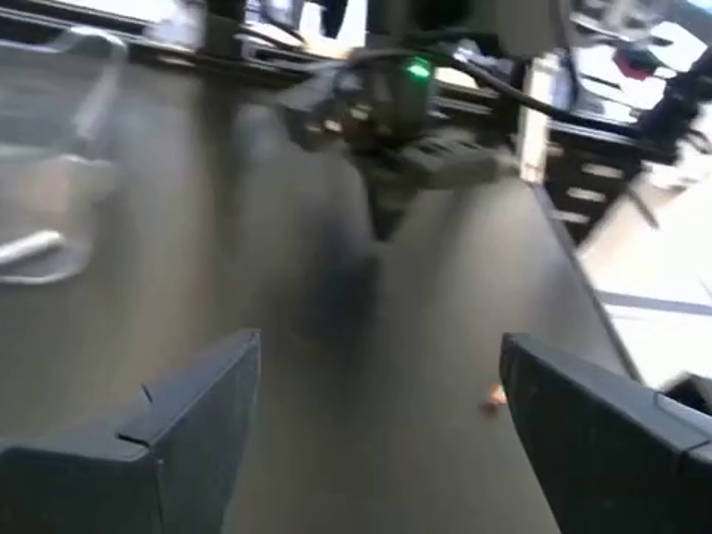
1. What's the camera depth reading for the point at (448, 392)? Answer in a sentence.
It's 0.328 m away.
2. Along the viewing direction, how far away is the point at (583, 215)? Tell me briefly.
Around 0.720 m.
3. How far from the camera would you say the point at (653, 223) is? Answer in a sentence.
The point at (653, 223) sits about 1.933 m away.
